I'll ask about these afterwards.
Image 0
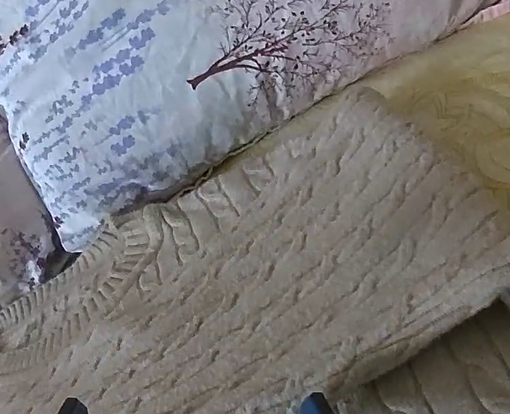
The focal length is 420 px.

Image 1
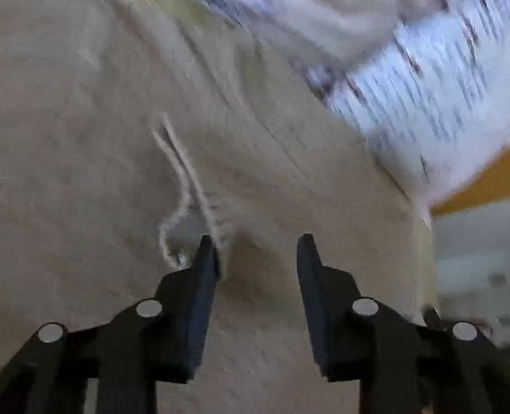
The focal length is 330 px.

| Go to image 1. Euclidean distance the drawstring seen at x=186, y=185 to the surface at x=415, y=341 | 11.2 centimeters |
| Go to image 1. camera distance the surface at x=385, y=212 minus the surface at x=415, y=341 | 30.2 centimeters |
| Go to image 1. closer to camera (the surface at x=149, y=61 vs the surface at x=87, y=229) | the surface at x=87, y=229 |
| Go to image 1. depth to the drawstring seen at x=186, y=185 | 14.7 centimeters |
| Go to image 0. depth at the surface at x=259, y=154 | 27.5 centimeters |
